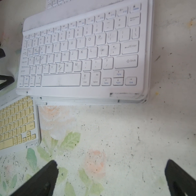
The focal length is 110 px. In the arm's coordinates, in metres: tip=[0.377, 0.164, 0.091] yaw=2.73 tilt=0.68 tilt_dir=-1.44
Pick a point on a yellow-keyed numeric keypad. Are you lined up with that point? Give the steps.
Yellow-keyed numeric keypad: at (8, 125)
Where the gripper would land if it went straight down: (132, 143)
Error right in the image ≈ -0.331 m
Error up in the image ≈ 0.014 m
Image right, in the arm's axes = (cos(yaw), sin(yaw)) = (cos(2.73), sin(2.73)) = (-0.916, 0.400)
Image up, in the arm's axes = (-sin(yaw), cos(yaw)) = (-0.400, -0.916)
Move = error right × image right + error up × image up = -0.331 × (-0.916, 0.400) + 0.014 × (-0.400, -0.916) = (0.298, -0.145) m
Goal = tip + move = (0.377, 0.164) + (0.298, -0.145) = (0.675, 0.019) m
Length of the move = √(0.298² + (-0.145)²) = 0.331 m
Lined up (within 0.02 m)? 0.331 ≥ 0.02, so no
